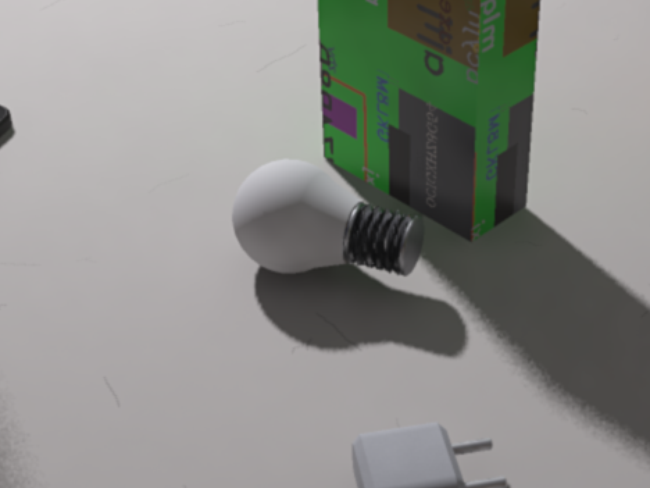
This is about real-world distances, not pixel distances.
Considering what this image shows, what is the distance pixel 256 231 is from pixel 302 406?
0.078 meters

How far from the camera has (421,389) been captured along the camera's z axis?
0.547 meters

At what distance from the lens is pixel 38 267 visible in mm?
615

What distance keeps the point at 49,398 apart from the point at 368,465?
136 mm

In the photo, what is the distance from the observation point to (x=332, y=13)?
2.024 ft

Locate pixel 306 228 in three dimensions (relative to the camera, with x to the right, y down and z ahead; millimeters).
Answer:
(-7, -6, 576)

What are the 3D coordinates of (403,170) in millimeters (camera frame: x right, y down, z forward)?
(34, -32, 630)

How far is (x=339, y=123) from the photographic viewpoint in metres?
0.649

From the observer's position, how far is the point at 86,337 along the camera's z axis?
0.578 m

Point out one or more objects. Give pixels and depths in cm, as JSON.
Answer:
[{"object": "bulb", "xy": [318, 223], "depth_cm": 57.6}, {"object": "plug", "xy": [414, 477], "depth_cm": 48.4}]

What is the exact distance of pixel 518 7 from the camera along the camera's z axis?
56.5 cm

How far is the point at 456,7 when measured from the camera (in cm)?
55.7

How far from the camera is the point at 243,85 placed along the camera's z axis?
2.377 feet
